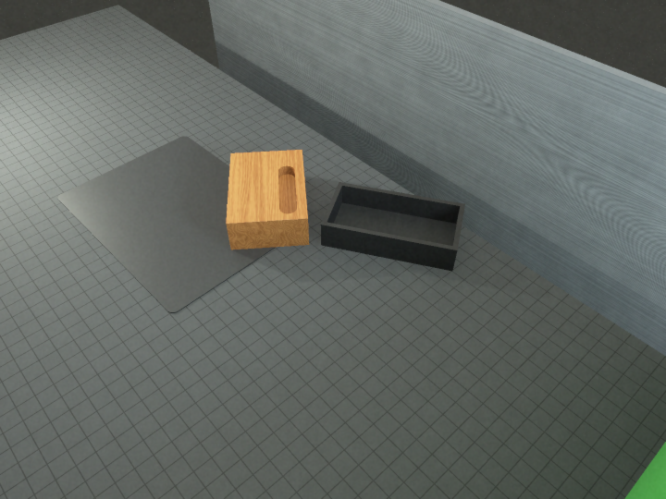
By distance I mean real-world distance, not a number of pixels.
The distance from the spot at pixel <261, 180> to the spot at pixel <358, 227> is 178 mm.
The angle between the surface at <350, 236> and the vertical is 0°.
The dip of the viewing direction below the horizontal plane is 46°.
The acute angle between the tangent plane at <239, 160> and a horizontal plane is 0°.
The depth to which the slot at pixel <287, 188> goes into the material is 18 mm.
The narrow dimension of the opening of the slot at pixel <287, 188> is 28 mm.
